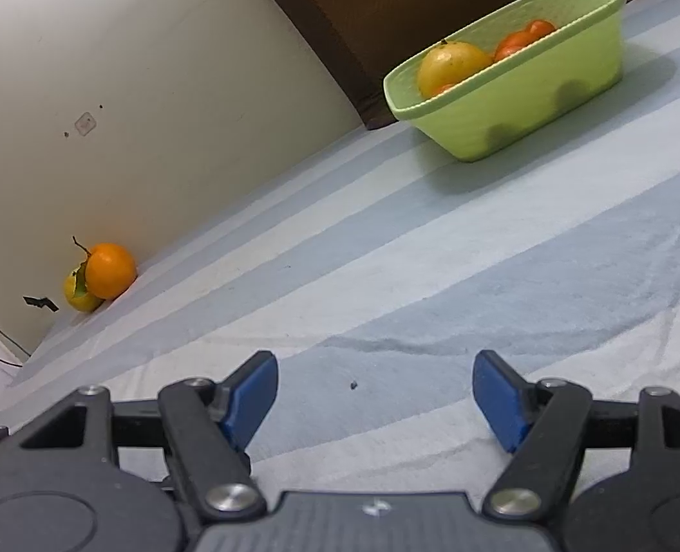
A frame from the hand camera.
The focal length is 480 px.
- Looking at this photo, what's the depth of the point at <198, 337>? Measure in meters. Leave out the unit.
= 0.357
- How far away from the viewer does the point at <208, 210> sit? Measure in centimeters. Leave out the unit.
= 57.5
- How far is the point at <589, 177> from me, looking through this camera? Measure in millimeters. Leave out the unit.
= 216
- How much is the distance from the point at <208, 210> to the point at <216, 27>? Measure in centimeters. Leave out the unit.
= 22.1
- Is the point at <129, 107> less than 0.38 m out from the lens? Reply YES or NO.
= NO
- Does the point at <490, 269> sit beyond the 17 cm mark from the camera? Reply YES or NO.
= YES
